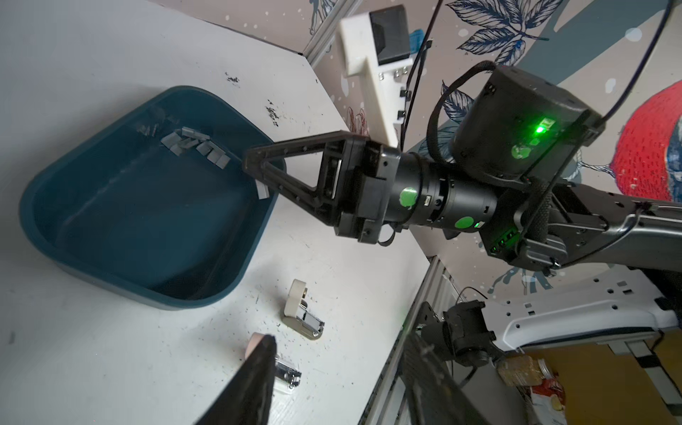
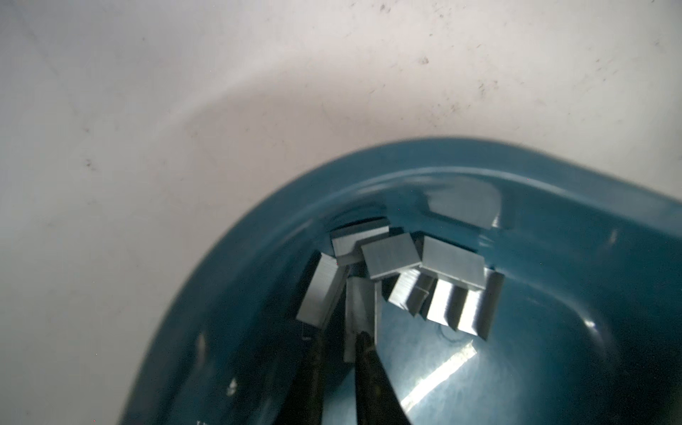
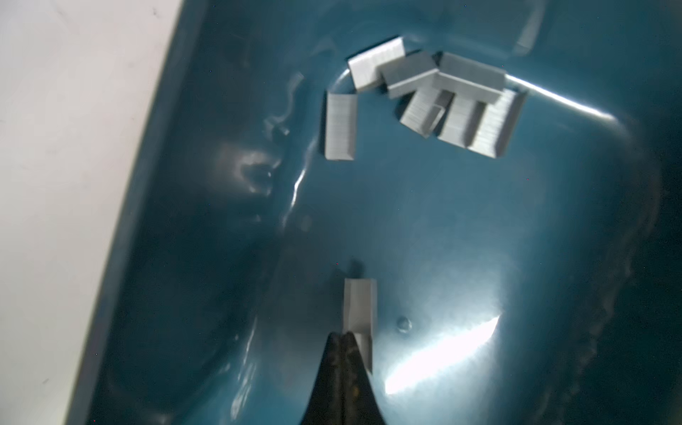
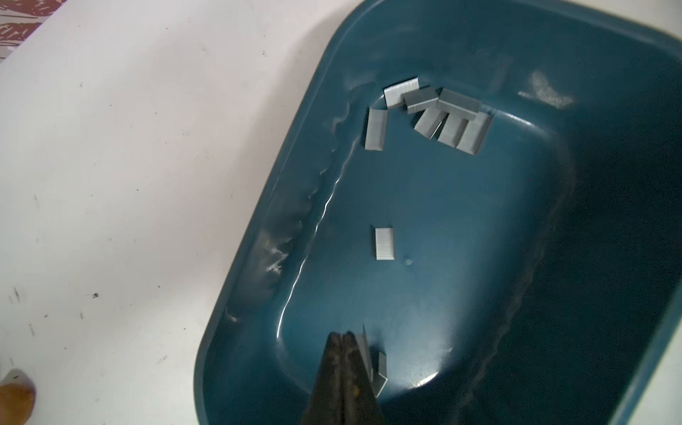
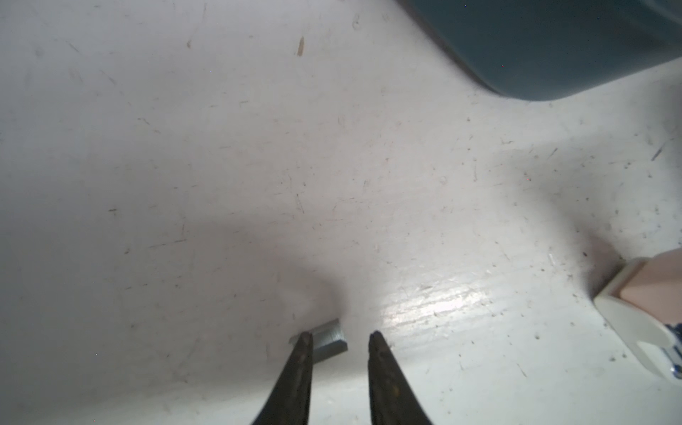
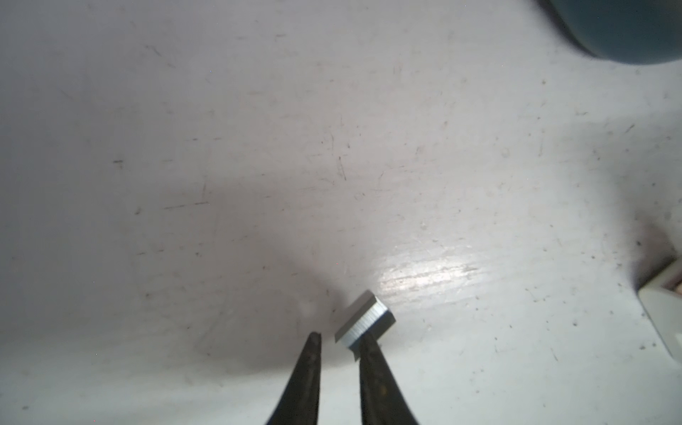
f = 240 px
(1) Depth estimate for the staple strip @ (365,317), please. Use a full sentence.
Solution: From the lens, the staple strip @ (365,317) is about 4.1 inches away.
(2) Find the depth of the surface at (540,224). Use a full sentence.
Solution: In camera coordinates, the surface at (540,224) has a depth of 4.2 inches.
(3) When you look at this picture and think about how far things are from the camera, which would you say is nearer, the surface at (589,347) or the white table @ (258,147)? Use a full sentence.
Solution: Of the surface at (589,347) and the white table @ (258,147), nearest the camera position is the white table @ (258,147).
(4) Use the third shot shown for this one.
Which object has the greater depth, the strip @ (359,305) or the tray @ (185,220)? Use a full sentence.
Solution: Measured from the camera, the farther of the strip @ (359,305) and the tray @ (185,220) is the strip.
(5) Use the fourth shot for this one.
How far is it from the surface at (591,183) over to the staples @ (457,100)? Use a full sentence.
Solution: The distance from the surface at (591,183) to the staples @ (457,100) is 3.3 inches.
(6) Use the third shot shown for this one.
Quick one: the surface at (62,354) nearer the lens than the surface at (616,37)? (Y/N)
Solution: N
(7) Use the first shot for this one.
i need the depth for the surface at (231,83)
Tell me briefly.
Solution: The surface at (231,83) is at a depth of 18.0 inches.
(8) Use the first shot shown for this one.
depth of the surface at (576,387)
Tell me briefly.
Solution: The depth of the surface at (576,387) is 26.4 inches.
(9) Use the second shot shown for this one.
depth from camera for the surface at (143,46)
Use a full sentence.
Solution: In camera coordinates, the surface at (143,46) has a depth of 4.0 inches.
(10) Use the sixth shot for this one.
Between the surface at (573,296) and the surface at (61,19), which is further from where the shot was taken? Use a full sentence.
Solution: Out of the surface at (61,19) and the surface at (573,296), the one further from the camera is the surface at (573,296).
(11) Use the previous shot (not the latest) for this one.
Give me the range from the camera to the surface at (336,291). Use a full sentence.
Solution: The distance between the lens and the surface at (336,291) is 4.5 inches.
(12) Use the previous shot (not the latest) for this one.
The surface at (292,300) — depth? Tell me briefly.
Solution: The depth of the surface at (292,300) is 4.5 inches.
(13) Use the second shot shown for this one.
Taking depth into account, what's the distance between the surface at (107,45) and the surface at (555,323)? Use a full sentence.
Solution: The vector from the surface at (107,45) to the surface at (555,323) has a length of 8.5 inches.
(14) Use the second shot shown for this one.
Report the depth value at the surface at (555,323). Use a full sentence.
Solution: The distance from the camera to the surface at (555,323) is 3.9 inches.
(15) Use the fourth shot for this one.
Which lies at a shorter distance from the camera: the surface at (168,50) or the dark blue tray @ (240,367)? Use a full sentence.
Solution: For the surface at (168,50) versus the dark blue tray @ (240,367), closer to the camera is the dark blue tray @ (240,367).
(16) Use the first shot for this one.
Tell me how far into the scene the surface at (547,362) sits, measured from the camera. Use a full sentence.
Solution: From the lens, the surface at (547,362) is about 27.2 inches away.
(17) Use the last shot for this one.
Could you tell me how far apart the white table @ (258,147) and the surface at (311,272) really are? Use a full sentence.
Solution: As the crow flies, the white table @ (258,147) to the surface at (311,272) is 2.1 inches.
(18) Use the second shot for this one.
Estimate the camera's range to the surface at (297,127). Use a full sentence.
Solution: Relative to the camera, the surface at (297,127) sits at a depth of 3.9 inches.
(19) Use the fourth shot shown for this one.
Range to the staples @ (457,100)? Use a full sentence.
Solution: From where the picture was taken, the staples @ (457,100) are about 6.1 inches away.
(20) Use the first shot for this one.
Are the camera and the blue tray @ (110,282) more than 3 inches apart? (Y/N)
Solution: Y
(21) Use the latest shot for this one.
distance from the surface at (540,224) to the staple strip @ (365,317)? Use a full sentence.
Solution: The actual distance between the surface at (540,224) and the staple strip @ (365,317) is close to 3.4 inches.
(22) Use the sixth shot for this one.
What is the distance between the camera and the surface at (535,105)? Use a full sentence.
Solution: From the lens, the surface at (535,105) is about 3.8 inches away.
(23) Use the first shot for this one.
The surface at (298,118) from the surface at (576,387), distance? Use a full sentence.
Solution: The real-world distance between the surface at (298,118) and the surface at (576,387) is approximately 40.0 inches.
